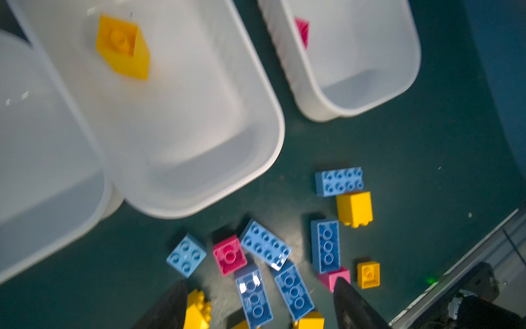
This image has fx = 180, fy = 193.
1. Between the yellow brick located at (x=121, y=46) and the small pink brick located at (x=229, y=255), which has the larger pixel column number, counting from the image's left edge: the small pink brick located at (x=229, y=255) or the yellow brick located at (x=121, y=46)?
the small pink brick
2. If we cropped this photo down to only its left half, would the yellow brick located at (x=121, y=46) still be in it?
yes
